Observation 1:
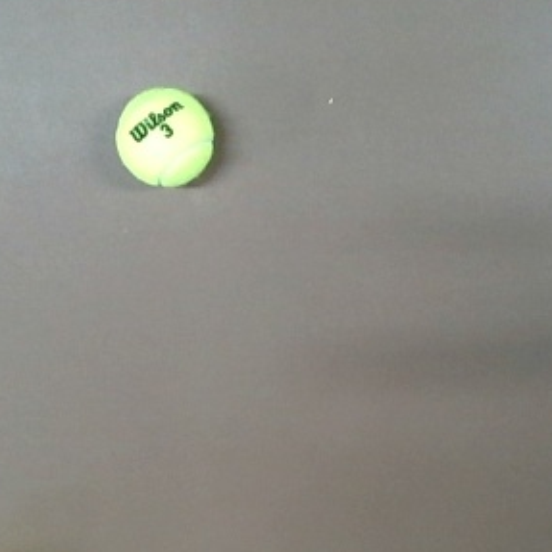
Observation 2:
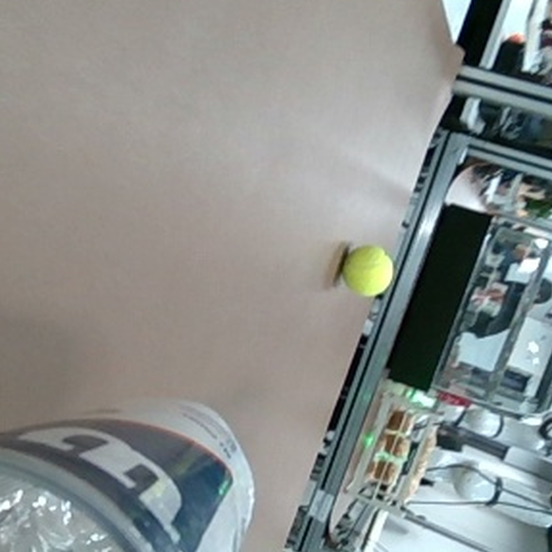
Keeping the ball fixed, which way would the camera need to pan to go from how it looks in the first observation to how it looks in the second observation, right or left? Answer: Left
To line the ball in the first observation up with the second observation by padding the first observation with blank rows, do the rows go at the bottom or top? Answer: Top
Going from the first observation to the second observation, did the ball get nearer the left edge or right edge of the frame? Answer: Right edge
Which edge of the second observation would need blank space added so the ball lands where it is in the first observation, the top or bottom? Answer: Bottom
